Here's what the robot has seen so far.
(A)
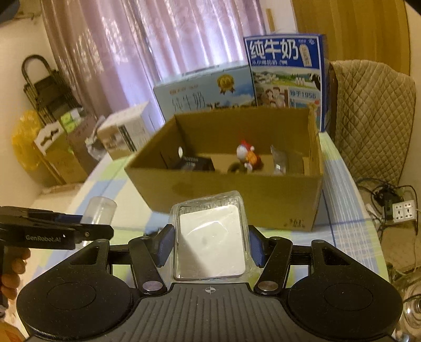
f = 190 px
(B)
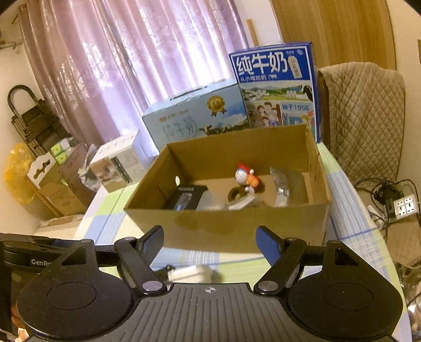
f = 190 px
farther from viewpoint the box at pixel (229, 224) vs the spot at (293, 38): spot at (293, 38)
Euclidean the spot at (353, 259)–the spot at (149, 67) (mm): 1542
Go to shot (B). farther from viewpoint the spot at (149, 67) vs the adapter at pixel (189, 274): spot at (149, 67)
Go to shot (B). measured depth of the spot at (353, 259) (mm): 63
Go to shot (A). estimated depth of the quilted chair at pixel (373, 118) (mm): 487
